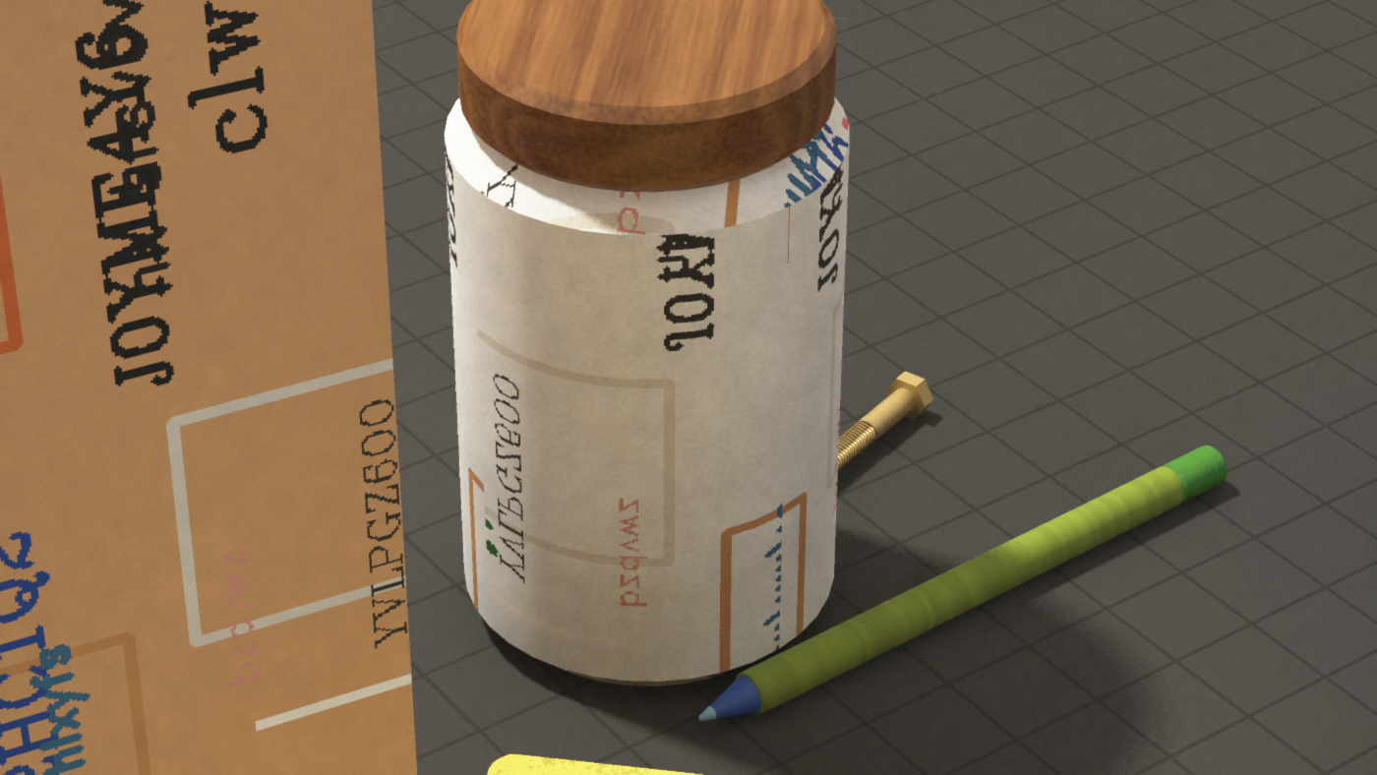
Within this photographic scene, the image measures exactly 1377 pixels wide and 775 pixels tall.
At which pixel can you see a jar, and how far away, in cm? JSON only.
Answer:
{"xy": [647, 327], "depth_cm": 50.1}

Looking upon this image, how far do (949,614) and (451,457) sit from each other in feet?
0.342

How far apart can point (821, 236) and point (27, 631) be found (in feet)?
0.563

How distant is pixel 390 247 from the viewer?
66.7 cm

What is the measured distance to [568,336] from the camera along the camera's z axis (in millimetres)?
505

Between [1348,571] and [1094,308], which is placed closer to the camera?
[1348,571]

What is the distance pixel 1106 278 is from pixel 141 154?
0.337 m

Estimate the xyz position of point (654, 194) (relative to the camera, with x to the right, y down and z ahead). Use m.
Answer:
(-0.005, -0.030, 0.493)

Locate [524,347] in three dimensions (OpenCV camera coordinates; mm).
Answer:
(-26, -6, 511)

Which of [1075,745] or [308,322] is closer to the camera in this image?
[308,322]

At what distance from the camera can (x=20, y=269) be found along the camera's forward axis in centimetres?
35.5

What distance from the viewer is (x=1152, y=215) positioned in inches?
26.73

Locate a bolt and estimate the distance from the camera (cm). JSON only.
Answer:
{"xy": [885, 415], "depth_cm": 60.7}

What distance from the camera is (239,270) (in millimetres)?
369

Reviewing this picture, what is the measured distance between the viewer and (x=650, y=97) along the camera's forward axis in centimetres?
48.6

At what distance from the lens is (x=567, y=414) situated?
51.4cm

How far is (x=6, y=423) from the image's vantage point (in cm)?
36.5

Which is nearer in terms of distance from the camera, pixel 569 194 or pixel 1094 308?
pixel 569 194

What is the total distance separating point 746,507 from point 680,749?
0.043 meters
